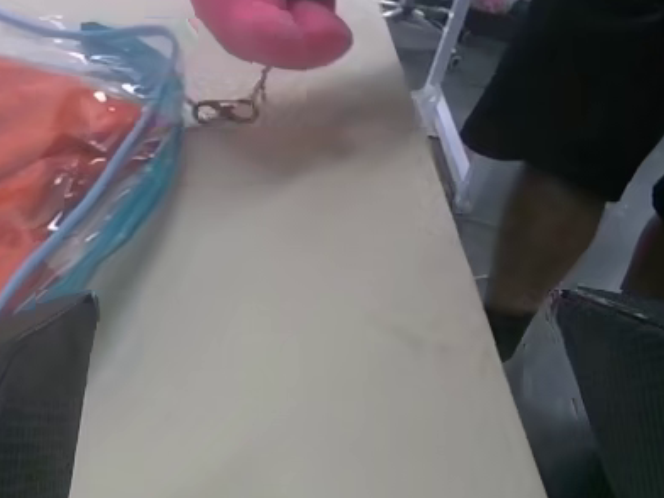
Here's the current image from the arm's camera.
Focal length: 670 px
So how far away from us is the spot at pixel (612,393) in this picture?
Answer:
~3.6 inches
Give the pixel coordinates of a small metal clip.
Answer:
(227,110)
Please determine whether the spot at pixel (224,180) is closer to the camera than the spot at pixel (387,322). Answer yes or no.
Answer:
no
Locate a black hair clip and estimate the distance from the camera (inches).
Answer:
no black hair clip in this image
